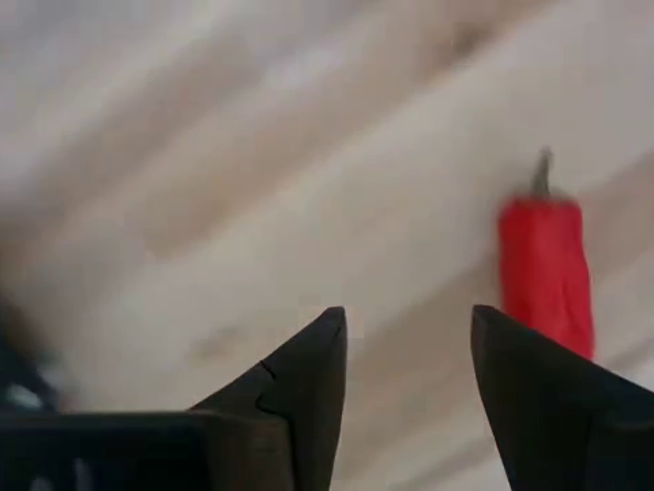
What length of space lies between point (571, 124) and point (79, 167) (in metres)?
0.245

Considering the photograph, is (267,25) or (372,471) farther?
(372,471)

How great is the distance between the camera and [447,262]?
0.743ft

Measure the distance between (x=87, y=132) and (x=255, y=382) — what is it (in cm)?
20.1

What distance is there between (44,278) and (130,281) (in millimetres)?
44

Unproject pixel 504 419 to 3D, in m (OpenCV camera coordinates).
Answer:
(0.035, 0.034, 0.083)

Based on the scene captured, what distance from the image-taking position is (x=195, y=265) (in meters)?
0.234

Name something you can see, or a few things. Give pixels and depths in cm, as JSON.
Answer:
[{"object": "red pepper", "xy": [548, 273], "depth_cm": 19.6}]

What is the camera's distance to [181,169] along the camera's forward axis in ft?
0.738

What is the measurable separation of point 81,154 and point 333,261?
134mm

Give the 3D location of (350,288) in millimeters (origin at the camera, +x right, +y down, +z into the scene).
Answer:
(13, 23, 232)

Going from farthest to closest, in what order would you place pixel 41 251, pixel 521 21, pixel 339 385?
pixel 41 251 > pixel 521 21 > pixel 339 385

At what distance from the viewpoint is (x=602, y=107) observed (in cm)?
20.8

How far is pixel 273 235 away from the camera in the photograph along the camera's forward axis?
229 millimetres

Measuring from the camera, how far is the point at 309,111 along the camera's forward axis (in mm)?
216

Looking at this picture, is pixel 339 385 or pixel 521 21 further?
pixel 521 21

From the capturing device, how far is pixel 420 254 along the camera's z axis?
0.743 ft

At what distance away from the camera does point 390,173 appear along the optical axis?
220 mm
